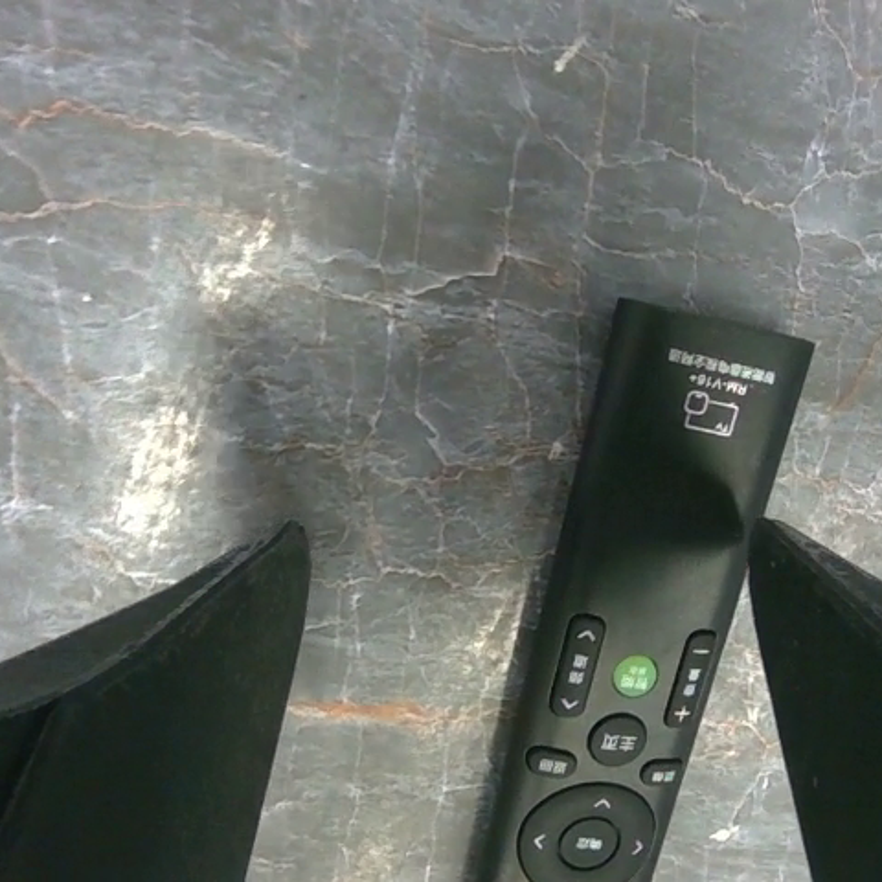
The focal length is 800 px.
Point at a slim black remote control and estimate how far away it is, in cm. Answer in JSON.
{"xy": [701, 375], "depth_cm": 14.4}
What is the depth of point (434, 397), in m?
0.15
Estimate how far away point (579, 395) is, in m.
0.16
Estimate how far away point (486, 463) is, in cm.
15.7
